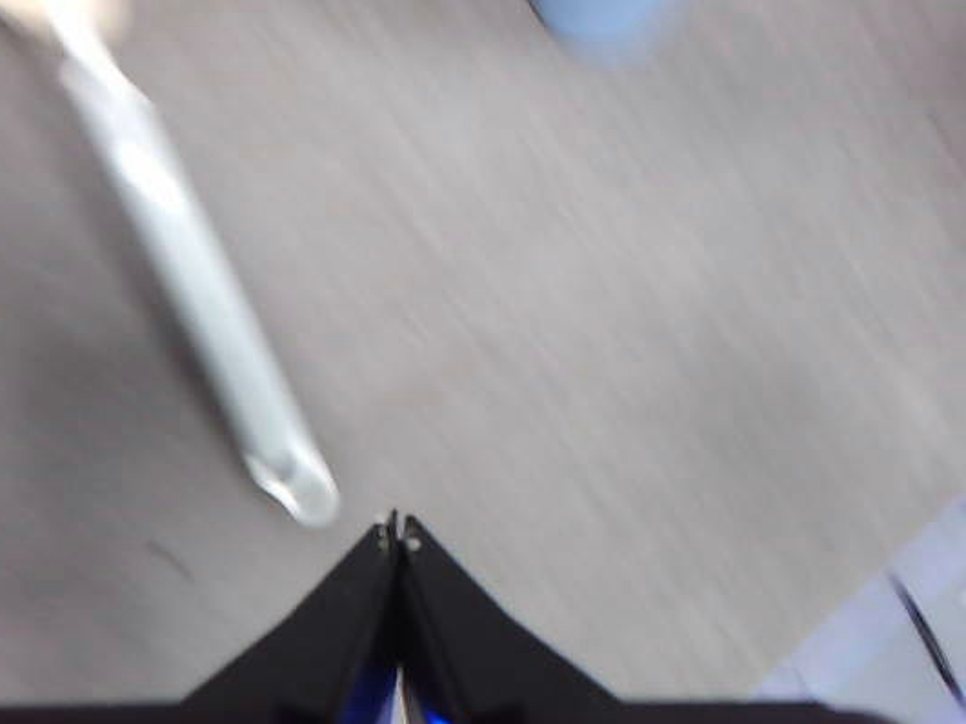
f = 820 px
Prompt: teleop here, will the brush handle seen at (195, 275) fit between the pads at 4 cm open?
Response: yep

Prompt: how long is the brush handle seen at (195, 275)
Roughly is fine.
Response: 18 cm

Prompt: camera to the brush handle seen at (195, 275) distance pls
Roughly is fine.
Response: 29 cm

